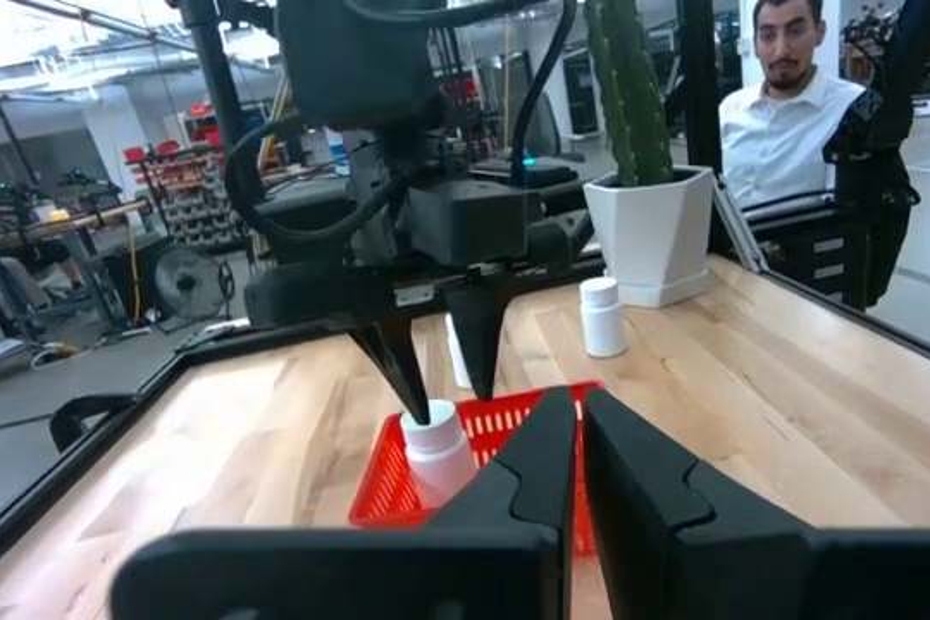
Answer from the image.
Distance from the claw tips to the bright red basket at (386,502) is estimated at 0.254 metres.
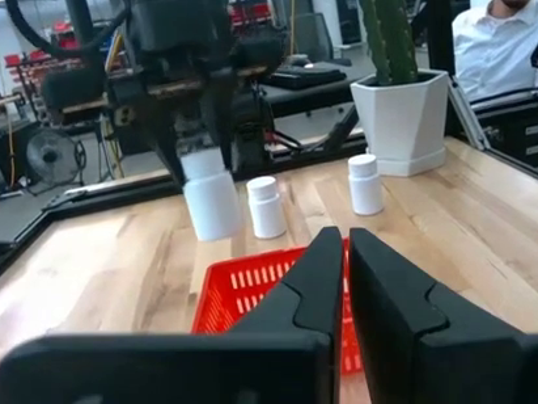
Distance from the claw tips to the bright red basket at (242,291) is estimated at 0.236 metres.
